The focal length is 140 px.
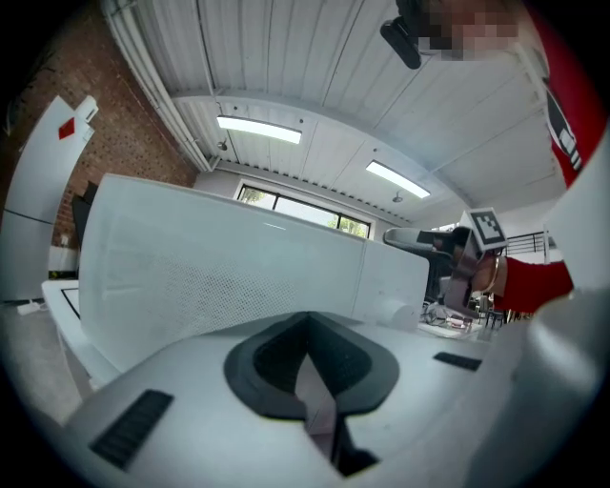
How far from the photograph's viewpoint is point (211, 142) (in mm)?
2176

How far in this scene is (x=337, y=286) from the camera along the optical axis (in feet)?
0.367

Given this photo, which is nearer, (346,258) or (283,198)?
(346,258)

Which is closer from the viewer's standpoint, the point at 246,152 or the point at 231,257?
the point at 231,257

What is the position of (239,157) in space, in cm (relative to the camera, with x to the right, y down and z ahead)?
(-137.2, -182.3, 260.1)

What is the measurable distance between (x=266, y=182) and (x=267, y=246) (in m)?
3.334

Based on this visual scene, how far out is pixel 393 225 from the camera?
3.577 metres

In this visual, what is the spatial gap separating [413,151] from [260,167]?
282.8 cm

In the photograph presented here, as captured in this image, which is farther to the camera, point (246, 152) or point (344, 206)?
point (344, 206)

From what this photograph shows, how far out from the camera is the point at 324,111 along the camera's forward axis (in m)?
1.305

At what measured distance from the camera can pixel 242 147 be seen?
228.4cm

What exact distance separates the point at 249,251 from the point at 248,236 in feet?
0.038

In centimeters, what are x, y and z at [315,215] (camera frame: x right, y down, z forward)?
(23.6, -68.8, 340.8)

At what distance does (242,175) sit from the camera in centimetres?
291.8

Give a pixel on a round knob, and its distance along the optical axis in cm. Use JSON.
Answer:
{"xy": [391, 314], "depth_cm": 10.4}

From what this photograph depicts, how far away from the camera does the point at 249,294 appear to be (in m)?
0.112

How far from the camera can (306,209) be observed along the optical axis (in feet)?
11.106

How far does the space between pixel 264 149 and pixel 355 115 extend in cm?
165.1

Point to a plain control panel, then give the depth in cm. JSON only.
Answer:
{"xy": [396, 277], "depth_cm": 12.0}
